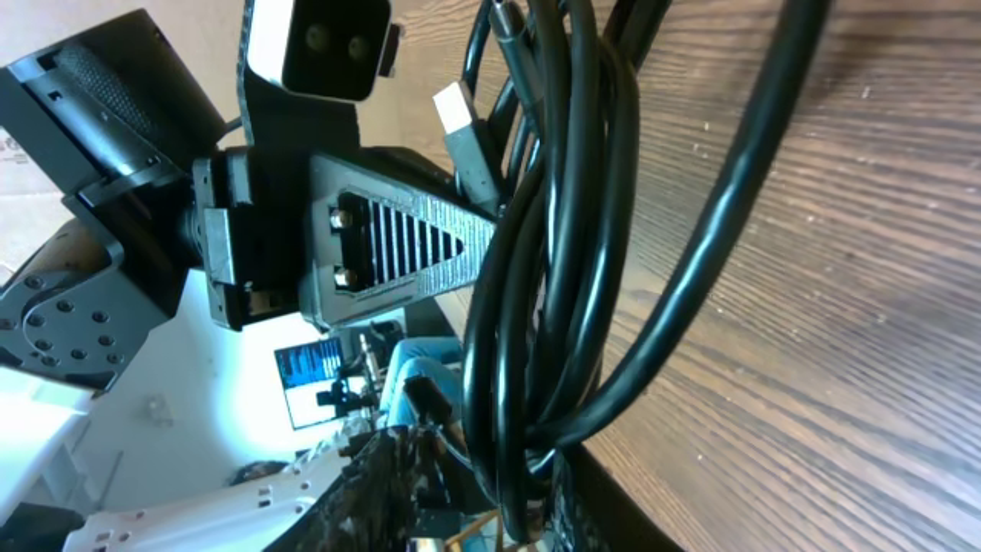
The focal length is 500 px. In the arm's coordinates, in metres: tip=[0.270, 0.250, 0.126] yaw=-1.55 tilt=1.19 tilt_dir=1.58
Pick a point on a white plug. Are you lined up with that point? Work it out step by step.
White plug: pixel (460, 124)
Where the gripper would land if lowered vertically: (940, 325)
Offset right in the image ≈ -0.085 m
Offset up in the image ≈ 0.050 m
Image right, in the arm's axes = (cos(yaw), sin(yaw)) = (cos(-1.55), sin(-1.55)) = (0.021, -1.000)
Image up, in the arm's axes = (-sin(yaw), cos(yaw)) = (1.000, 0.021)
Move = offset right × image right + offset up × image up = -0.085 × (0.021, -1.000) + 0.050 × (1.000, 0.021) = (0.048, 0.086) m
New position = tip + move = (0.270, 0.250) + (0.048, 0.086) = (0.318, 0.336) m
Distance to move = √(0.048² + 0.086²) = 0.098 m
Lined up (within 0.02 m)? 0.098 ≥ 0.02, so no
